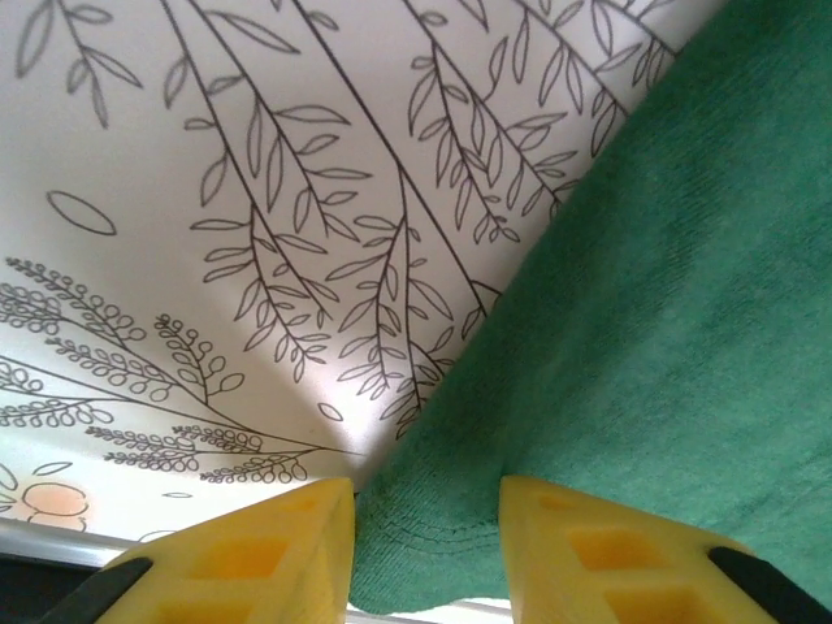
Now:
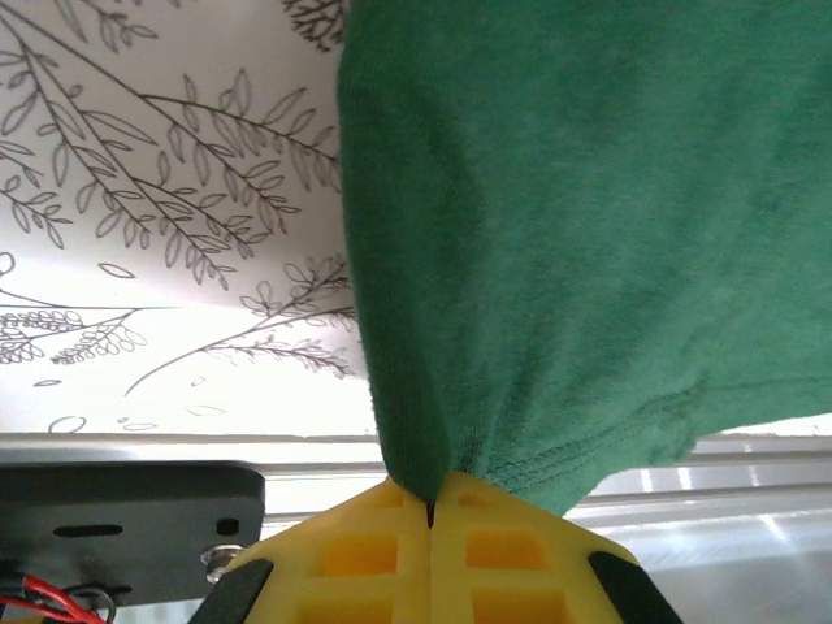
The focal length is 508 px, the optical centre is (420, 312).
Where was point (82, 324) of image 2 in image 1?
[258, 450]
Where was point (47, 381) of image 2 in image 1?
[179, 494]
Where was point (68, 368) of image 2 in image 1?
[210, 486]
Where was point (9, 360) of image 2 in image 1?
[159, 468]
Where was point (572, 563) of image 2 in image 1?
on the gripper
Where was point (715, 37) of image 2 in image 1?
out of view
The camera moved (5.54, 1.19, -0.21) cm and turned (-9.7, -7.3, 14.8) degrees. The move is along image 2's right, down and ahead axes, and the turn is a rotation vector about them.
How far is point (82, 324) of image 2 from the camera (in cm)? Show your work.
In image 1: (258, 450)
Lens distortion: small
Corrected for the turn = (258, 450) rotated by (9.7, 7.3, -14.8) degrees = (358, 385)
Disparity in x = 358 - 82 = 276 px
Pixels from centre = 358 - 420 = -62 px
Depth = (focal length * move right - pixels from centre * move ahead) / disparity = (508 * 5.54 - (-62) * (-0.21)) / 276 = (2814.32 - 13.02) / 276 = 2801.3 / 276 = 10.1 cm
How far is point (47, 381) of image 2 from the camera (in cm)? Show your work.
In image 1: (179, 494)
Lens distortion: small
Corrected for the turn = (179, 494) rotated by (9.7, 7.3, -14.8) degrees = (301, 438)
Disparity in x = 301 - 47 = 254 px
Pixels from centre = 301 - 420 = -119 px
Depth = (focal length * move right - pixels from centre * move ahead) / disparity = (508 * 5.54 - (-119) * (-0.21)) / 254 = (2814.32 - 24.99) / 254 = 2789.33 / 254 = 11.0 cm
